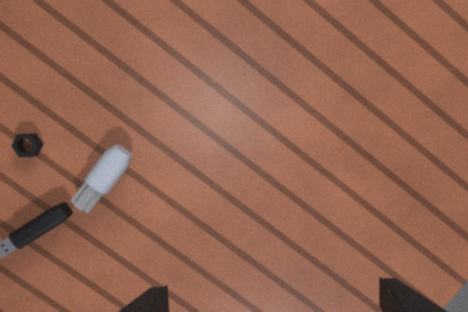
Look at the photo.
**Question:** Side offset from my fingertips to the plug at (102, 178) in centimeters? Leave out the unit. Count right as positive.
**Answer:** -9.3

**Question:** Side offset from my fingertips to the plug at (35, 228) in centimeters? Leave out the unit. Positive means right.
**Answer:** -13.2

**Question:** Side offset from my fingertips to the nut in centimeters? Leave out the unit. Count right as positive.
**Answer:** -14.0

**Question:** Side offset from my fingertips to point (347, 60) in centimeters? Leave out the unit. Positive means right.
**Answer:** 4.4

